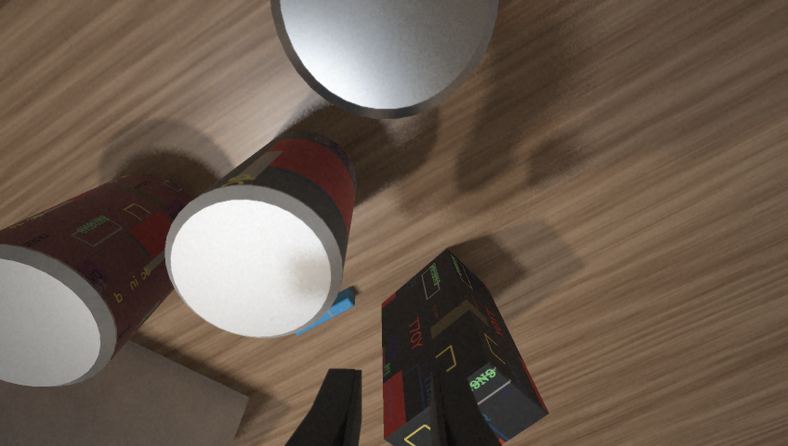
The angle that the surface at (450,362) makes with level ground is 90 deg.
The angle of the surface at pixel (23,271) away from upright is 90 deg.
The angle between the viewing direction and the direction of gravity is 23 deg.
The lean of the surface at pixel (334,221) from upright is 0 deg.
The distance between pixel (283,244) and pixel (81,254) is 98 millimeters.
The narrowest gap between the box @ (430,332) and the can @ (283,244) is 71 millimeters.
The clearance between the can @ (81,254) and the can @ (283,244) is 40 millimeters.
